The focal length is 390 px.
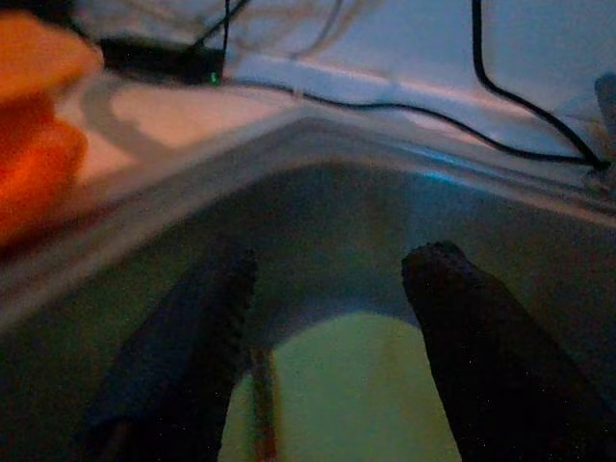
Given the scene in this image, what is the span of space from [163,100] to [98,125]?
80mm

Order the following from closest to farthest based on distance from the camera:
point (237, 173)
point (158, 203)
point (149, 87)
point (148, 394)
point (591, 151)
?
point (148, 394) < point (158, 203) < point (237, 173) < point (591, 151) < point (149, 87)

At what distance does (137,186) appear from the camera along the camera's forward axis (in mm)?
227

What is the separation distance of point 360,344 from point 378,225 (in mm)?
106

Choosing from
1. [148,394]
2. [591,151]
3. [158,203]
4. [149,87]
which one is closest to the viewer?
[148,394]

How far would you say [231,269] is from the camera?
0.083 meters

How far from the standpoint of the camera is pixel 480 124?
347 mm

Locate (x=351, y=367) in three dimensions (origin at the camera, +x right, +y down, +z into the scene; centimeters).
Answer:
(3.7, 12.0, 31.9)

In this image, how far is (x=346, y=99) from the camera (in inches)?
15.64

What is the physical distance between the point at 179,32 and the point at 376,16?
0.241 metres

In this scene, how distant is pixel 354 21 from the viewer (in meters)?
0.374

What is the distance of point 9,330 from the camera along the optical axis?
138 mm

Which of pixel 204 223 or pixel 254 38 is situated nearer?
pixel 204 223

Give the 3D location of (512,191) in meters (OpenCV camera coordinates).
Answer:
(0.155, -0.025, 0.287)

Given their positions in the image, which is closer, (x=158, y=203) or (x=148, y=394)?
(x=148, y=394)

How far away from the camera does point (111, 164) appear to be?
25.0 centimetres

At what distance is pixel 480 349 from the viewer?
6.7 centimetres

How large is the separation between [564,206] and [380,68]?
212 mm

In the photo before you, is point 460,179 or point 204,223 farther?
point 460,179

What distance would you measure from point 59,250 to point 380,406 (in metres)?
0.242

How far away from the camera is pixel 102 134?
0.290 m

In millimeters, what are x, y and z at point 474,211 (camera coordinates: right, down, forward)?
(131, -10, 298)

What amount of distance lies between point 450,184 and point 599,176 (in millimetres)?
116
